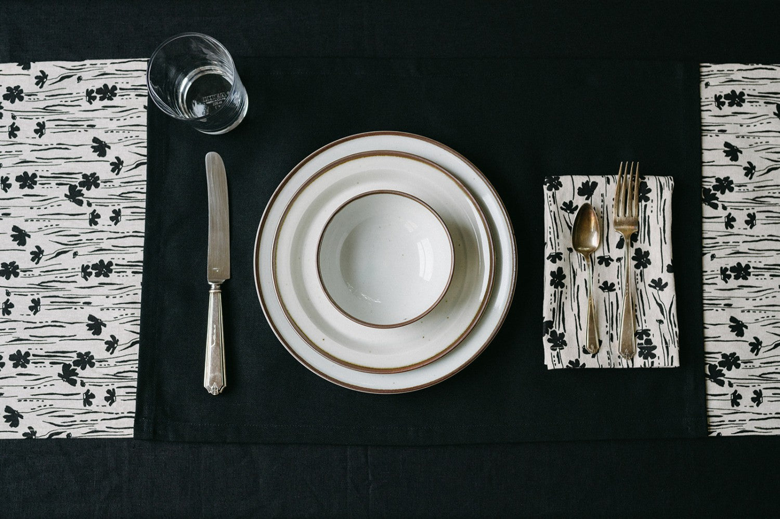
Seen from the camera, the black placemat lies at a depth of 0.602 m.
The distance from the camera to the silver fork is 0.580 m.
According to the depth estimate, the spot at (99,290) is 0.607 m from the camera.
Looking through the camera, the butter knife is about 0.588 m away.
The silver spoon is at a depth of 0.581 m.
